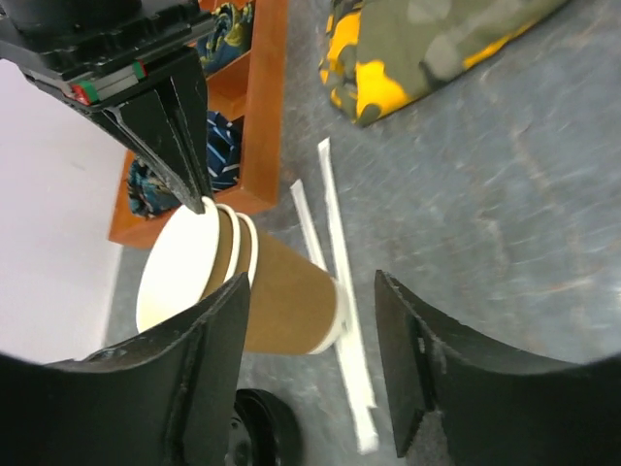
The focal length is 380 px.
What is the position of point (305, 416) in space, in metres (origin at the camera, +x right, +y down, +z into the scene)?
(-0.009, 0.144, 0.300)

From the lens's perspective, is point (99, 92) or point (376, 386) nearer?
point (99, 92)

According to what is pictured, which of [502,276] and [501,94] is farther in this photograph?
[501,94]

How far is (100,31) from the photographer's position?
0.16m

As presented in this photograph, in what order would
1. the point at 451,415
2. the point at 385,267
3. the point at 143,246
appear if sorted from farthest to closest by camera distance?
the point at 143,246 > the point at 385,267 > the point at 451,415

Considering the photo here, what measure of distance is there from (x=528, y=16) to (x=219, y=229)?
25.0 cm

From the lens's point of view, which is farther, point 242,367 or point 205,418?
point 242,367

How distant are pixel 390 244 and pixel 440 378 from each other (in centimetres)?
22.3

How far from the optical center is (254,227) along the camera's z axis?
0.741 feet

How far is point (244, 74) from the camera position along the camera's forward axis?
17.68 inches

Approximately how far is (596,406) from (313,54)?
444mm

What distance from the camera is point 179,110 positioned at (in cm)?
19.1

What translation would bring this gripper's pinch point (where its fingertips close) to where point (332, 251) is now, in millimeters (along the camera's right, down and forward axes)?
(16, -3, 180)

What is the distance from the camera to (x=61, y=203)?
0.53 metres

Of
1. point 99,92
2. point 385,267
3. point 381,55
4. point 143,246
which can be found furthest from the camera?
point 143,246

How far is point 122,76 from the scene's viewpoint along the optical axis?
162 millimetres

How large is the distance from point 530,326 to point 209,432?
19.9 cm

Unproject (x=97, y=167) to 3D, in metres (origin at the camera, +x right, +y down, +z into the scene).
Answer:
(-0.336, -0.103, 0.581)

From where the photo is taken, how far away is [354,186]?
0.34 meters

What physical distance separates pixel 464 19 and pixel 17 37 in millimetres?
274

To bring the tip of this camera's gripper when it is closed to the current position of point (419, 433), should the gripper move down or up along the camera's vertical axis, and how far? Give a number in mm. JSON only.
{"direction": "down", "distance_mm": 31}

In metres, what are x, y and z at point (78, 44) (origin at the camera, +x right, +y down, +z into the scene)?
(-0.099, -0.079, 0.156)

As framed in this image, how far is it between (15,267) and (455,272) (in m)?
0.52

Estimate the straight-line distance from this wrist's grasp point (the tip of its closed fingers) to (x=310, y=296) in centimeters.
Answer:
10.4

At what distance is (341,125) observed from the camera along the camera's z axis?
1.206 feet

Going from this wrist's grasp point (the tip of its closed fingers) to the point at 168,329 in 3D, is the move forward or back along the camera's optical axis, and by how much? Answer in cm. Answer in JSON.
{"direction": "back", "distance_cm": 5.8}

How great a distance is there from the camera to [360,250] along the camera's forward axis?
31.3 cm
